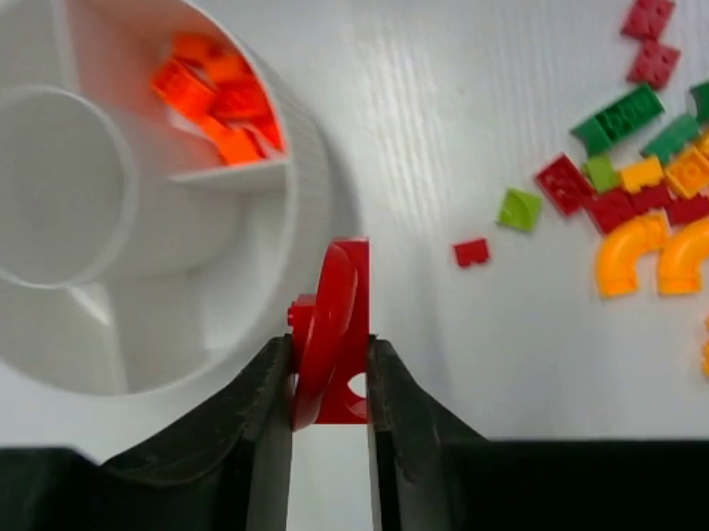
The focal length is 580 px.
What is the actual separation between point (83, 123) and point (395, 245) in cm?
14.3

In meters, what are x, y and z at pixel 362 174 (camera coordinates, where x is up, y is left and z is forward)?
(0.043, -0.004, 0.280)

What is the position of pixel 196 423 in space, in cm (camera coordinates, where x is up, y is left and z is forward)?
(-2.5, 2.5, 9.1)

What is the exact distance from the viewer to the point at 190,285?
0.272 meters

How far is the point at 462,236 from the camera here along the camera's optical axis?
0.274 meters

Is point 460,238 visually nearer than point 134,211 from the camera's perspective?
No

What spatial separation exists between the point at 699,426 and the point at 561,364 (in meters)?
0.068

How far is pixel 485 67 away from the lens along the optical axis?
26.8 centimetres

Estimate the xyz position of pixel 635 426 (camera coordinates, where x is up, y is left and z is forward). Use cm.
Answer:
(-7.5, -13.1, 26.6)

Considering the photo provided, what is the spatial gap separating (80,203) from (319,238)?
0.330ft

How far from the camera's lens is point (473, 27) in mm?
267

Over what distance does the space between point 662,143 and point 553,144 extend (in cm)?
4.5

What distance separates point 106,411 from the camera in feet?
1.021

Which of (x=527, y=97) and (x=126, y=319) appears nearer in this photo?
(x=126, y=319)

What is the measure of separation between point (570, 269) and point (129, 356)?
0.193 m

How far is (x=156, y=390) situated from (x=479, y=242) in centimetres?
15.4

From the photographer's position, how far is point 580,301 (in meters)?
0.267

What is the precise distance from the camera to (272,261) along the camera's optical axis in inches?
10.81

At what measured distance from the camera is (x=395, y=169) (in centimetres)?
27.7

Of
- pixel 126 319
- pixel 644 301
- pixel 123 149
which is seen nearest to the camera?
pixel 123 149

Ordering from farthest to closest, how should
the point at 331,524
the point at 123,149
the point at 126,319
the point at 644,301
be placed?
1. the point at 331,524
2. the point at 644,301
3. the point at 126,319
4. the point at 123,149

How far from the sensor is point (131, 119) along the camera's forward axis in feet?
0.623

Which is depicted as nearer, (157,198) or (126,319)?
(157,198)
